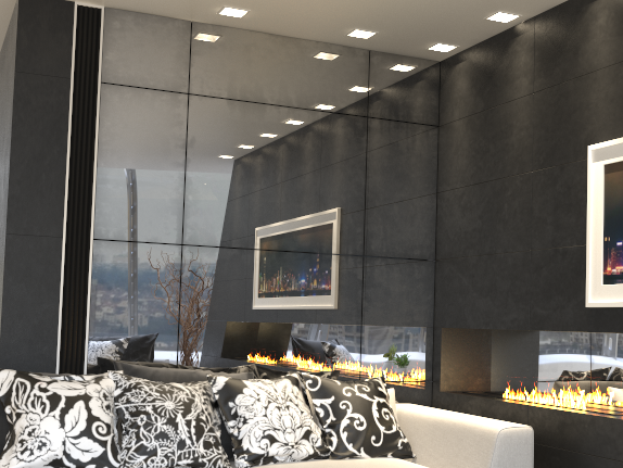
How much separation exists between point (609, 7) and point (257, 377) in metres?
2.83

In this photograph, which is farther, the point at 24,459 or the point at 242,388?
the point at 242,388

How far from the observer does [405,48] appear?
604cm

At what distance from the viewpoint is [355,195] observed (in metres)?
6.00

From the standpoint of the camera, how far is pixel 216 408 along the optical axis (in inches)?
194

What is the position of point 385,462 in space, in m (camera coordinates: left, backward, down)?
(-0.39, -4.96, 1.19)

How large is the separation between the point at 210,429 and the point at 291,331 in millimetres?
1195

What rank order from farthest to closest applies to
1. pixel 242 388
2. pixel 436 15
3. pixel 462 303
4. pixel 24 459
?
pixel 462 303 → pixel 436 15 → pixel 242 388 → pixel 24 459

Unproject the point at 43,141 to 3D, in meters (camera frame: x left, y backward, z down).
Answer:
(1.45, -5.34, -0.50)

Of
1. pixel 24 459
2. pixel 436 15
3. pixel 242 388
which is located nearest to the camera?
pixel 24 459

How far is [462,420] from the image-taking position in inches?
197

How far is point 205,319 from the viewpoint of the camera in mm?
5590

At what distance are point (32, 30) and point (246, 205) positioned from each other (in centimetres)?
151

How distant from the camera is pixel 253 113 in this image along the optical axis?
5.79 metres

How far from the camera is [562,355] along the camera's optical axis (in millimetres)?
5456

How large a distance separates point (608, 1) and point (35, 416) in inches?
133

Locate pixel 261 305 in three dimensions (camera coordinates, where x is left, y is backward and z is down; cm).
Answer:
(30, -572, 43)

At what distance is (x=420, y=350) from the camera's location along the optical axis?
6.09 meters

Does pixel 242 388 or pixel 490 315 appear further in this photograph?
pixel 490 315

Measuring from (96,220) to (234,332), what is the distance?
1.01 m

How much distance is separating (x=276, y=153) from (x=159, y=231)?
0.86m

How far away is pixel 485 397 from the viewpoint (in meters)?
5.55
